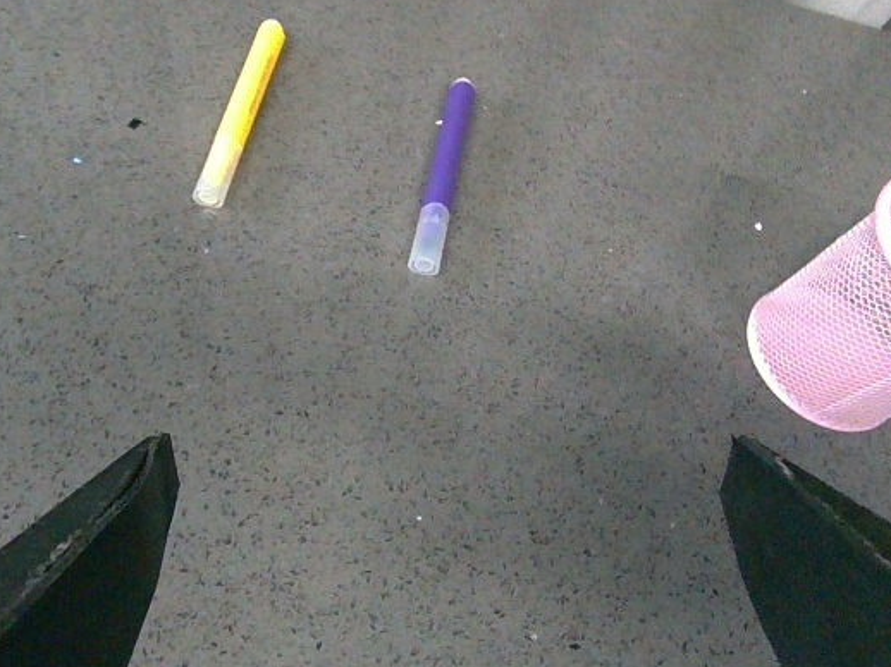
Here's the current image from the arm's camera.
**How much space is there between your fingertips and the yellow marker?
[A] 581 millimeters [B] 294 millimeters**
B

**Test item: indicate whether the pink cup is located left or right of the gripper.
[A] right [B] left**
A

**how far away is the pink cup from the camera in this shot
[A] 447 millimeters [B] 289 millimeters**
B

